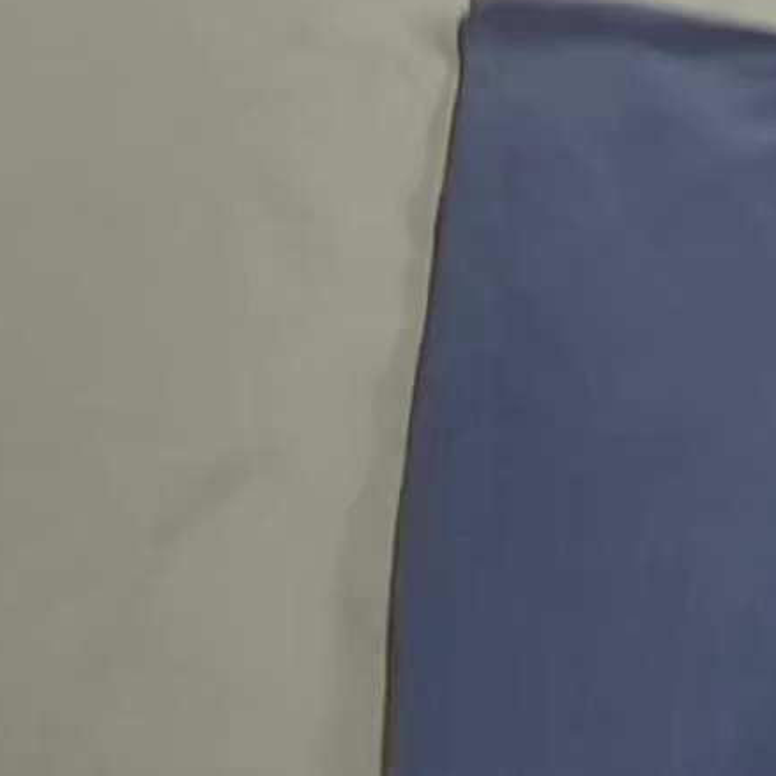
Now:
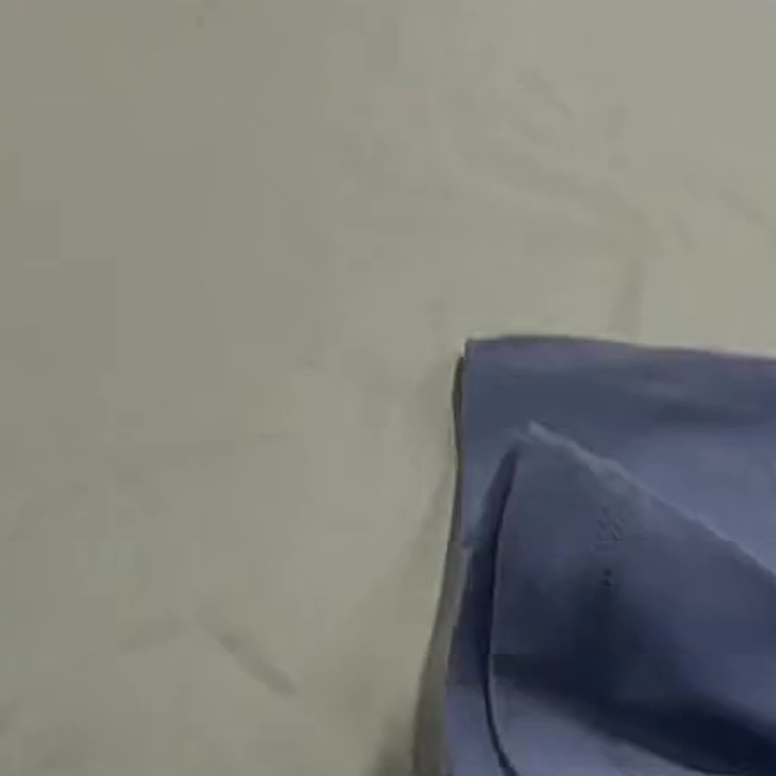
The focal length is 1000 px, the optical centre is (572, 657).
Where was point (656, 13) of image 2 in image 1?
out of view
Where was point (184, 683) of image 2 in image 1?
[206, 225]
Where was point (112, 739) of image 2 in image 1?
[140, 261]
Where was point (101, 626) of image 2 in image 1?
[129, 201]
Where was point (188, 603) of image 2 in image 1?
[207, 184]
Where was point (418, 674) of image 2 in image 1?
[415, 212]
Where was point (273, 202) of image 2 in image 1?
out of view
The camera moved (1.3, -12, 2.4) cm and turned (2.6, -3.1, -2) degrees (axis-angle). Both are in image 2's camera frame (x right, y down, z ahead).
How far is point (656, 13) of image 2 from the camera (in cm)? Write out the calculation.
In image 1: out of view, so can't triangulate
Estimated depth ≈ 68.8 cm
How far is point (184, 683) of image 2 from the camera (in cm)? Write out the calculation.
In image 1: (206, 225)
Lens distortion: too large to triangulate
Estimated depth ≈ 24.0 cm
